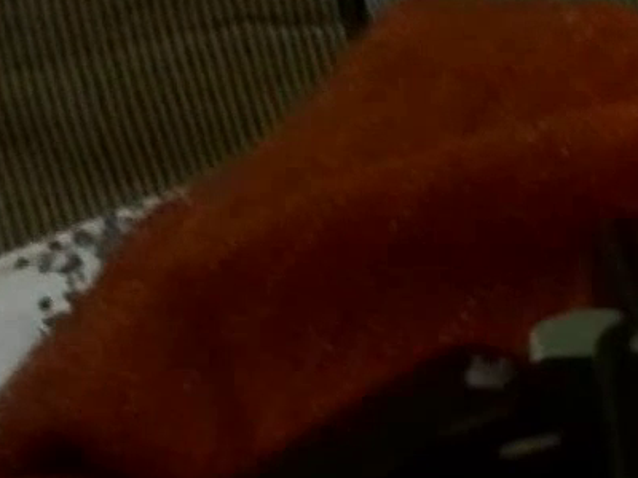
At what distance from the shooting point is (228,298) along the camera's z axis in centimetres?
30.4

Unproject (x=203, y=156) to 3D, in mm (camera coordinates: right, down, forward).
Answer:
(-51, -37, 531)

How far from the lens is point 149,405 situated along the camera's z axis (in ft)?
0.971

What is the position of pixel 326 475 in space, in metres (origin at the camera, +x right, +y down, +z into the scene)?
(0.001, 0.021, 0.107)

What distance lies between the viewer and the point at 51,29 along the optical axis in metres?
0.526

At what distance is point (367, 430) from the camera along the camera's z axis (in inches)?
4.45

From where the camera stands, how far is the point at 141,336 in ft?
0.986

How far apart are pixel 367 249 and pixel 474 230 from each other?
0.097 ft

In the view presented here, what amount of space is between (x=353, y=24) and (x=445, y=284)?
0.251m

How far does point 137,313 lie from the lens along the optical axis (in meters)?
0.304

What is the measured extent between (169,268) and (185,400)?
0.035m

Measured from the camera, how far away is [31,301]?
14.59 inches

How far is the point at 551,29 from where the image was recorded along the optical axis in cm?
37.9

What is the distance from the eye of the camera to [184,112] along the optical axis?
53.0 cm

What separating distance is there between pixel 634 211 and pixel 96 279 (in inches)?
6.02

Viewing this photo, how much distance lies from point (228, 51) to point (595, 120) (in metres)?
0.249

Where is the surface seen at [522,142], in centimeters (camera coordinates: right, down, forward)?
(5.6, -2.7, 31.6)
